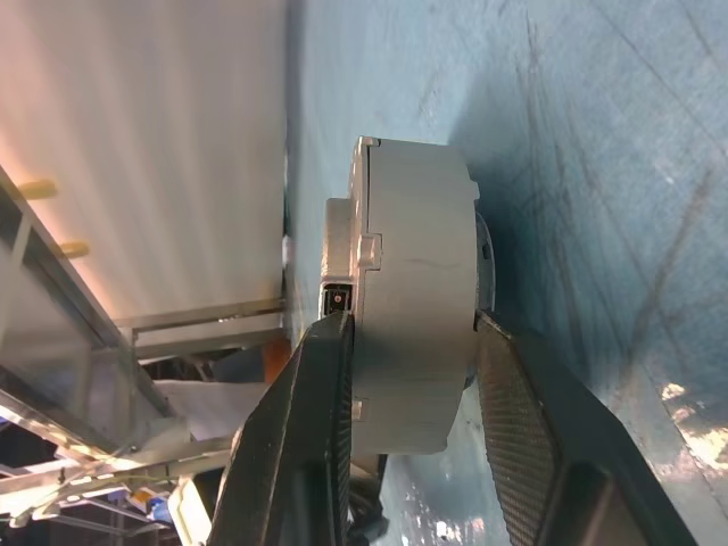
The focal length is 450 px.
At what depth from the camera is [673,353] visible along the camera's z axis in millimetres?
81

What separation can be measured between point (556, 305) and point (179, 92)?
2.203 ft

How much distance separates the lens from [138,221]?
2.707ft

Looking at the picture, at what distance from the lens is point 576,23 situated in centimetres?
9.5

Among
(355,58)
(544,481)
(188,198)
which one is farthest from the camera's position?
(188,198)

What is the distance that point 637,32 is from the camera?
3.20 inches

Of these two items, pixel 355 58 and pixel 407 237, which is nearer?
pixel 407 237

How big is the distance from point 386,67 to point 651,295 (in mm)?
182

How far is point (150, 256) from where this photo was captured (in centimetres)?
90.2

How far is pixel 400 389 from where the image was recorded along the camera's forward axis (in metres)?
0.101

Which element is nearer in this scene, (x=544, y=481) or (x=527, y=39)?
(x=544, y=481)

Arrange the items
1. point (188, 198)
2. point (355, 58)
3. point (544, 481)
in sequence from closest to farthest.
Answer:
1. point (544, 481)
2. point (355, 58)
3. point (188, 198)

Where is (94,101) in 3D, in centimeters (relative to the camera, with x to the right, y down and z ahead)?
(-37.2, -24.3, 62.7)

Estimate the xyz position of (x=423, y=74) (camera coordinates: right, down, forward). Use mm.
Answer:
(26, -79, 178)

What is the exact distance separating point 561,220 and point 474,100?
2.12 inches

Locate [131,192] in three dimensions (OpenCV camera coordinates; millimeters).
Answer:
(-393, -141, 772)

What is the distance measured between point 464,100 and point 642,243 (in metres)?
0.081

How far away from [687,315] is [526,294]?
4.7 cm

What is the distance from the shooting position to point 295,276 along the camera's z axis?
2.677 ft

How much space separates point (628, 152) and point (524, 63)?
0.042 metres

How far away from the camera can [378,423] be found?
0.108m

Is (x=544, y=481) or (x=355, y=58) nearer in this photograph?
(x=544, y=481)

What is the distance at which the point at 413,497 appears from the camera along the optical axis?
0.826 feet
